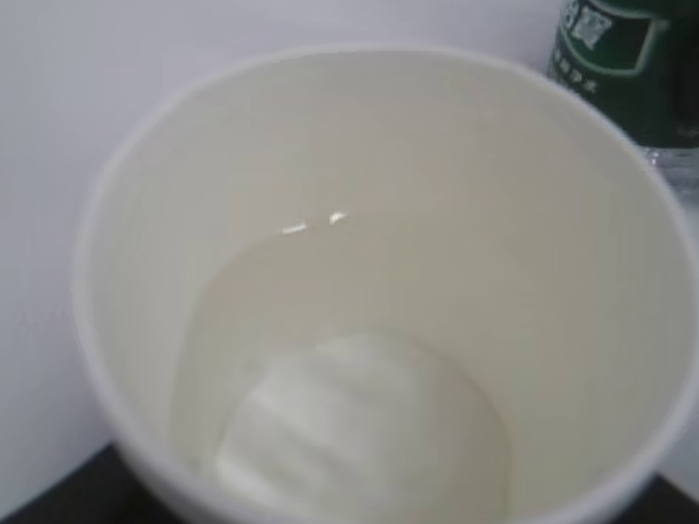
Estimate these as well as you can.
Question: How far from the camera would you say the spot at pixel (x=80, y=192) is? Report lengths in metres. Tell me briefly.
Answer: The spot at pixel (x=80, y=192) sits 0.219 m from the camera.

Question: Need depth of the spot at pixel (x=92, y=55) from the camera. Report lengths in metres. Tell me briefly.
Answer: The z-distance from the camera to the spot at pixel (x=92, y=55) is 0.278 m.

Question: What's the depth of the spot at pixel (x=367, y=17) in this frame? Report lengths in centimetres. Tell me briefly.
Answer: Measured from the camera, the spot at pixel (x=367, y=17) is 29.7 cm away.

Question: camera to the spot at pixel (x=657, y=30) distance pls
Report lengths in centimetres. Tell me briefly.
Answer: The spot at pixel (x=657, y=30) is at a depth of 16.9 cm.

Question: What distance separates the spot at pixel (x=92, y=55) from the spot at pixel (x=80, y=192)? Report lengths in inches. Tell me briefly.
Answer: The spot at pixel (x=92, y=55) and the spot at pixel (x=80, y=192) are 3.5 in apart.

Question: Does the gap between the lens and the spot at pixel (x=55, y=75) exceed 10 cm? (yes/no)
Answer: Yes

